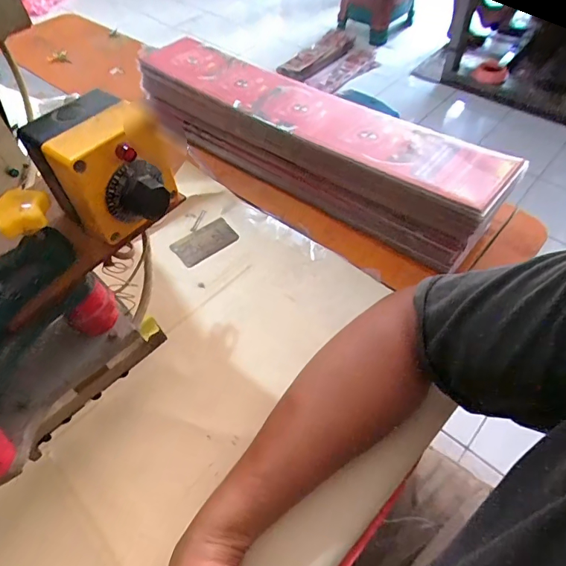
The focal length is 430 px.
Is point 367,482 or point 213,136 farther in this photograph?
point 213,136

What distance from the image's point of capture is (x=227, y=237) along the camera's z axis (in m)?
0.557

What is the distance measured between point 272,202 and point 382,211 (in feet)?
0.590

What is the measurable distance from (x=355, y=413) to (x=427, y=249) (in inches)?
9.00

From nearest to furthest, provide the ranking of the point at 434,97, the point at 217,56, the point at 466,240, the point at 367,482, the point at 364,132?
the point at 367,482, the point at 466,240, the point at 364,132, the point at 217,56, the point at 434,97

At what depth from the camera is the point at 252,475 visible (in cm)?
32.8

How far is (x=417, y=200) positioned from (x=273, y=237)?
7.19 inches

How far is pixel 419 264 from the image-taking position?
20.34 inches

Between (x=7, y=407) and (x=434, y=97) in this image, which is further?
(x=434, y=97)

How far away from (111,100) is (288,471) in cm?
30.9

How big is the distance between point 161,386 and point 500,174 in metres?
0.422

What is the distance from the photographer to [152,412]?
0.419 meters

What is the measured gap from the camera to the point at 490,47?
7.849 feet

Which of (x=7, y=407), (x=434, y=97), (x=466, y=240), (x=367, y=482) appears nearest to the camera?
(x=7, y=407)

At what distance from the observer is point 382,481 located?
379 millimetres

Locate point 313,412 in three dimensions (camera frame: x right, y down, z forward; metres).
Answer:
(0.026, 0.109, 0.358)

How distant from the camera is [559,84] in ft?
6.539

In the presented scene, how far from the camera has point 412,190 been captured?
1.521 feet

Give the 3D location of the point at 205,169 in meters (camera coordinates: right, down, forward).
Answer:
(-0.122, -0.180, 0.677)

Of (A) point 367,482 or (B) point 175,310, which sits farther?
(B) point 175,310

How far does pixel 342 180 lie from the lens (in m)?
0.517

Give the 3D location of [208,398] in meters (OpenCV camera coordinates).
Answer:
(-0.074, 0.116, 0.428)

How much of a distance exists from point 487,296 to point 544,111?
7.415 feet
